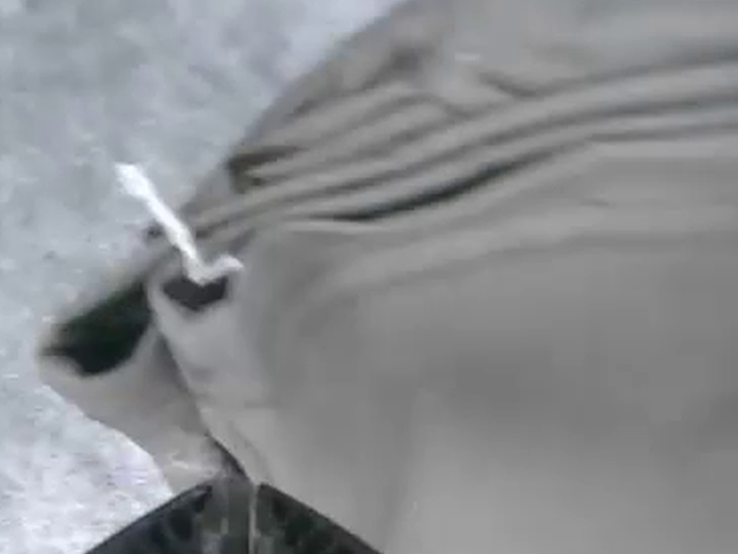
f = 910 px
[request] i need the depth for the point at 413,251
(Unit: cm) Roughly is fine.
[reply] 17 cm
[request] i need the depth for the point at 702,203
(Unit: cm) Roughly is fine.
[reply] 17 cm
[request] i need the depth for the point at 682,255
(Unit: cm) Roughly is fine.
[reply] 17 cm
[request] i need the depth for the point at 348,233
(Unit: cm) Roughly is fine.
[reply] 17 cm
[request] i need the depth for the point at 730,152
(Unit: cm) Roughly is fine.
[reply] 16 cm
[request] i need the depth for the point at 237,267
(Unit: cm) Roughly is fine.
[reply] 17 cm
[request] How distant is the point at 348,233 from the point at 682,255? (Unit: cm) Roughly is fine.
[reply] 6 cm
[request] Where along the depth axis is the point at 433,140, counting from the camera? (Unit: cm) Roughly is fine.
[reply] 16 cm
